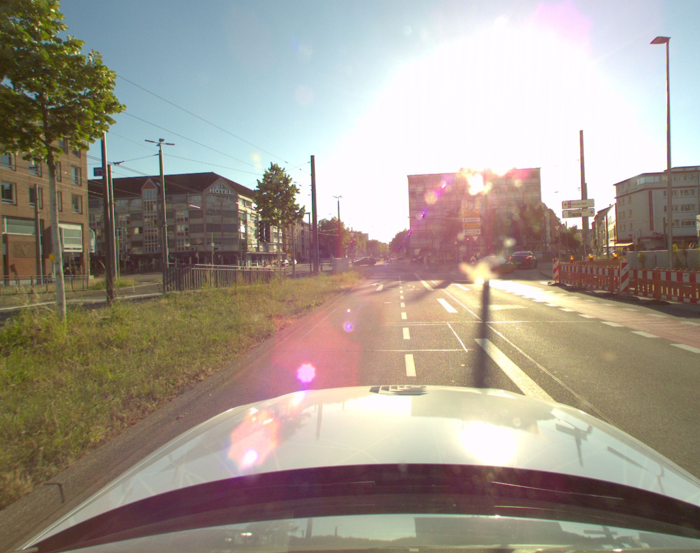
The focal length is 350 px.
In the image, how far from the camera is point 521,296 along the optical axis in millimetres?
12121

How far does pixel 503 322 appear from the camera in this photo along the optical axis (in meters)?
7.38

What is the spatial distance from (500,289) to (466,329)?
908 centimetres

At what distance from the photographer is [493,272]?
25578 mm

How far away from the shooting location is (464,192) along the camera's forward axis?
7379 centimetres

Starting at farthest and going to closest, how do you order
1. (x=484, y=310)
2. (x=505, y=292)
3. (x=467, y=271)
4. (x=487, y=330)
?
(x=467, y=271) > (x=505, y=292) > (x=484, y=310) > (x=487, y=330)

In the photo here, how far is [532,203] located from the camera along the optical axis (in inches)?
2541

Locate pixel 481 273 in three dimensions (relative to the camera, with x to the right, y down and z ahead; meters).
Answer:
(10.39, -0.19, 26.53)

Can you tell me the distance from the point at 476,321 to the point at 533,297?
5301 mm

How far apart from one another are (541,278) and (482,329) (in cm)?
1655

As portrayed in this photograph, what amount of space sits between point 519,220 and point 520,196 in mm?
8882

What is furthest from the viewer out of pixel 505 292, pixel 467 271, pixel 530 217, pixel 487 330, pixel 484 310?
pixel 530 217

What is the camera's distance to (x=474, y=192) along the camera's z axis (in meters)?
73.4

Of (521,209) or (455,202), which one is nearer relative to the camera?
(521,209)

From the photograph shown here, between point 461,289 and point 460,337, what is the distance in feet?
29.7

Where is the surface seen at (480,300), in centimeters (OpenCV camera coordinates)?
(434, 81, 1125)

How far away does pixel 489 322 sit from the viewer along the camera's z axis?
7.62 m

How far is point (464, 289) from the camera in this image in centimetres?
1468

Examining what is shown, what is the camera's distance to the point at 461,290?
47.1 ft

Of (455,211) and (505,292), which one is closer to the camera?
(505,292)

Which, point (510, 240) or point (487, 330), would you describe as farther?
point (510, 240)

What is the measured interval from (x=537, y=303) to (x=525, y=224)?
69766 mm

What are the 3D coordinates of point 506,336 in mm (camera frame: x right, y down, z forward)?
(2871, 1103, 6165)
